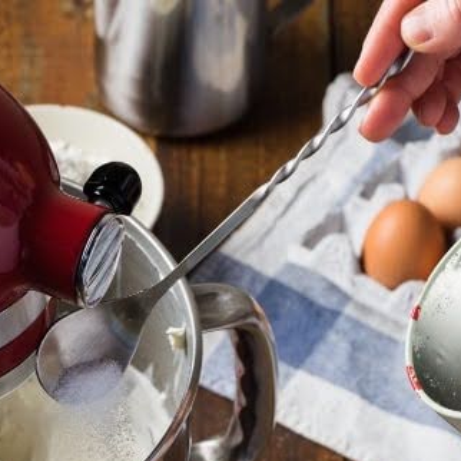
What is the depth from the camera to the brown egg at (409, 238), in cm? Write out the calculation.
Edge pixels: (427, 209), (376, 282)
Actual span parallel to the image plane ≈ 7.0 cm
Span in the image = √((427 - 376)² + (282 - 209)²) = 89 px
Focal length ≈ 1320 px
Distance = focal length × actual span / span in the image = 1320 × 7.0 / 89 = 103.8 cm
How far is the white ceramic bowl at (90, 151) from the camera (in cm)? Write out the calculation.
Edge pixels: (25, 108), (165, 190)
Actual span parallel to the image plane ≈ 13.9 cm
Span in the image = √((165 - 25)² + (190 - 108)²) = 162 px
Distance = focal length × actual span / span in the image = 1320 × 13.9 / 162 = 113.3 cm
